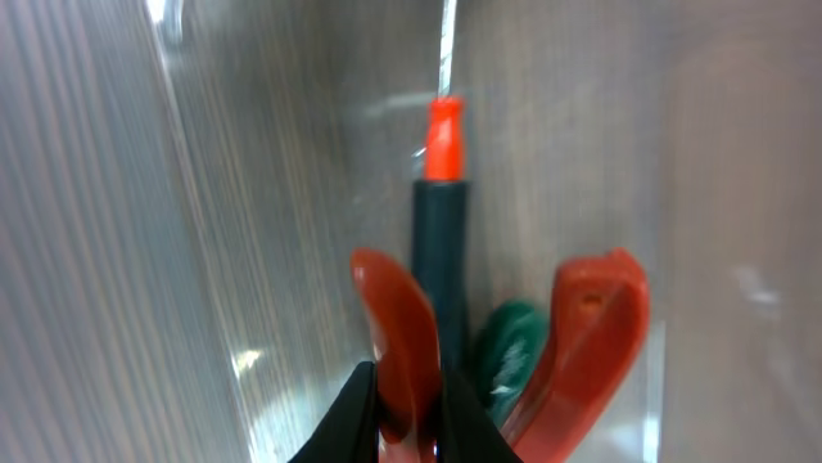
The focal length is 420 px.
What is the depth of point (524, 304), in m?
0.147
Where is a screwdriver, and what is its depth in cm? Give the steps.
Location: (441, 188)
Opposite edges: (414, 184), (468, 184)
Apparent size = 468 - 414 = 54 px
Physical size ≈ 1.7 cm
Distance = focal length × physical size / apparent size = 420 × 1.7 / 54 = 13.2 cm
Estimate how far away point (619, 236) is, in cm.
14.6
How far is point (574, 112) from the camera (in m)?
0.136
